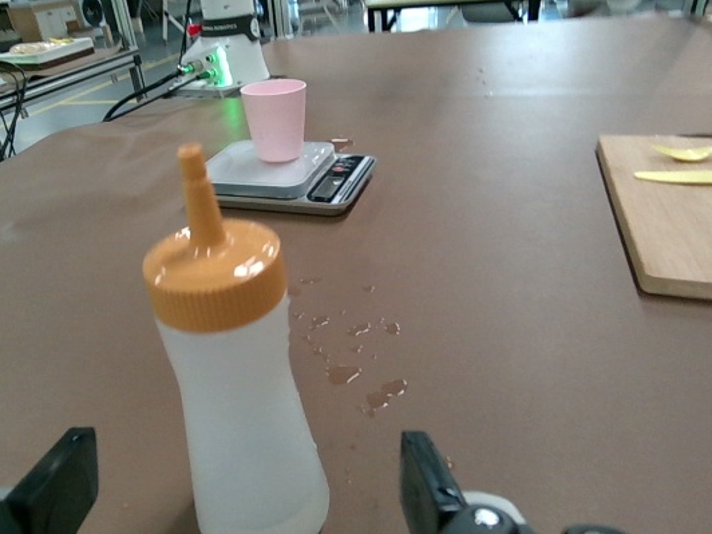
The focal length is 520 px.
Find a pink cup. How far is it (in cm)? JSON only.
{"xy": [273, 102], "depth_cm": 56.6}
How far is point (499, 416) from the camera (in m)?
0.311
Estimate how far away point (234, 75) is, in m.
1.123
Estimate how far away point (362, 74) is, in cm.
115.5
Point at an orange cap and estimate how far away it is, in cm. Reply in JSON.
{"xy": [213, 276], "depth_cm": 17.7}
